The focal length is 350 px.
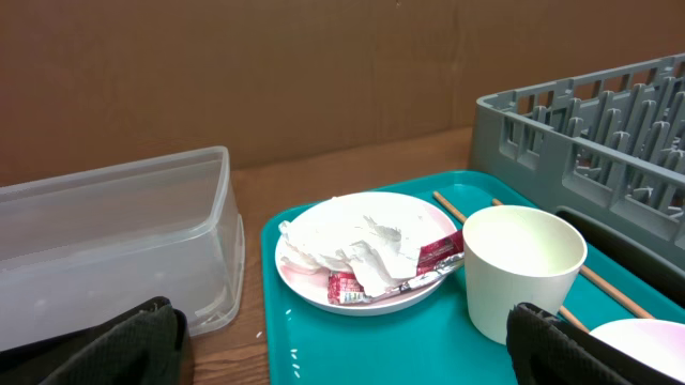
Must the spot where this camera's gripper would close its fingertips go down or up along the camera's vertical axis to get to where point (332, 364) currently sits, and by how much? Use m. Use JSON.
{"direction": "down", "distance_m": 0.097}

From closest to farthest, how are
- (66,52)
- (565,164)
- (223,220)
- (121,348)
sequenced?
(121,348) → (223,220) → (565,164) → (66,52)

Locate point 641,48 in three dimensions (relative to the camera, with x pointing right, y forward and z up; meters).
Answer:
(0.555, 0.642, 0.271)

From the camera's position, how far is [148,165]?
398 millimetres

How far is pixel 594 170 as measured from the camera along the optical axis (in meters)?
0.325

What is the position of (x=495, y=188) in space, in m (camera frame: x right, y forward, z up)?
(0.192, 0.439, 0.006)

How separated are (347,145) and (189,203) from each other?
297 millimetres

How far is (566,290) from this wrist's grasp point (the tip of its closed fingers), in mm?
194

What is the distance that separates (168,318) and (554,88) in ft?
1.825

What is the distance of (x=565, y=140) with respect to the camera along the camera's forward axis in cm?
33.6

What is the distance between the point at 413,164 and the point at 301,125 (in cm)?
20.3

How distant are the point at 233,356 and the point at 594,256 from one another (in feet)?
1.084

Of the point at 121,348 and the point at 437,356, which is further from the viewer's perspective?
the point at 437,356

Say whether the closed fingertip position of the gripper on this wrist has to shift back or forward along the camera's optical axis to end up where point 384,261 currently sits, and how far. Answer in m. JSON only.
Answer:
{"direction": "forward", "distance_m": 0.198}

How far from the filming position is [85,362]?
0.063 m

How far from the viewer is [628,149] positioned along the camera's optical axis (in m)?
0.468

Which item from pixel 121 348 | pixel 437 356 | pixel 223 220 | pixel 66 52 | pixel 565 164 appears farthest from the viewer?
pixel 66 52

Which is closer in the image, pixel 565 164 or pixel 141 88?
pixel 565 164

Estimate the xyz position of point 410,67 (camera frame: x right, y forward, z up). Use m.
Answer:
(0.112, 0.582, 0.211)

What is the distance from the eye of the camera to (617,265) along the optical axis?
11.78 inches

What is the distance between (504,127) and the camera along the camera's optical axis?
1.360 feet

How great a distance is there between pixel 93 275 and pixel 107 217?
19.4cm

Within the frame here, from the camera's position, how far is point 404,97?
0.605 m

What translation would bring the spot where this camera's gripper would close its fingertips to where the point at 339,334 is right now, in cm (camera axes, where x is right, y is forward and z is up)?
(-0.2, 19.3, -8.3)

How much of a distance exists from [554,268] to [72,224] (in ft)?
1.645

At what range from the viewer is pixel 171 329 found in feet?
0.308

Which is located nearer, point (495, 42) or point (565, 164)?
point (565, 164)
